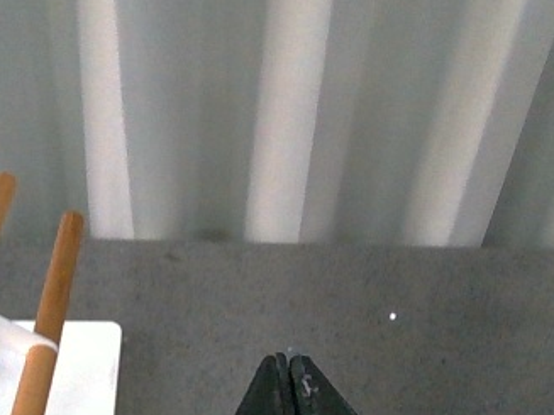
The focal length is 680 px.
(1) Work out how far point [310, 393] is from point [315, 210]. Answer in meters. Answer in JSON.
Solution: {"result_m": 0.543}
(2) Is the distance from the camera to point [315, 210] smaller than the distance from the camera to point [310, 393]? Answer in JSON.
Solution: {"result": false}
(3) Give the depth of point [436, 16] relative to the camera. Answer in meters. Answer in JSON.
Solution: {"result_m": 0.561}
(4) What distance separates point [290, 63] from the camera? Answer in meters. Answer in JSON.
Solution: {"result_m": 0.545}
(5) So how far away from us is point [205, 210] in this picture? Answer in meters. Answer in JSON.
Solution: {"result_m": 0.643}
